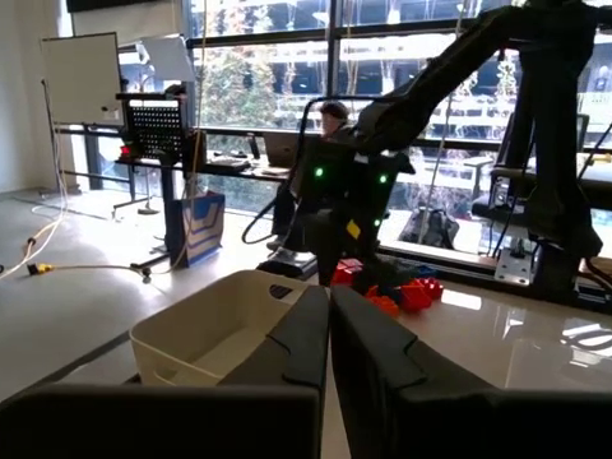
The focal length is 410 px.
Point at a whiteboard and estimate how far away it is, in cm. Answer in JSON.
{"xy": [82, 72], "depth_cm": 358.9}
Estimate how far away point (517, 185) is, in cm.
99.5
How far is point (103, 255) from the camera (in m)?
3.191
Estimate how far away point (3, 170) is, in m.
4.690
